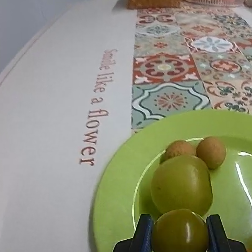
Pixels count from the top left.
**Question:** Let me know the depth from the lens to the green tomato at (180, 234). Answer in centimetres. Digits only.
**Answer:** 9.2

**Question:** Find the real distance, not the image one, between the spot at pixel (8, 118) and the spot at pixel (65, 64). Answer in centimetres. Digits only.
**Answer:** 15.3

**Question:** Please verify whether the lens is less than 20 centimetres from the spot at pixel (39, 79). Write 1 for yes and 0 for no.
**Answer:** 0

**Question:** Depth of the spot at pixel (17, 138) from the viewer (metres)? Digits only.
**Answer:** 0.291

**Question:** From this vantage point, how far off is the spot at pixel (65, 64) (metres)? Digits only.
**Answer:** 0.426

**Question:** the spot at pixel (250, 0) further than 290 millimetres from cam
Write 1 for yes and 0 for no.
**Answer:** 1

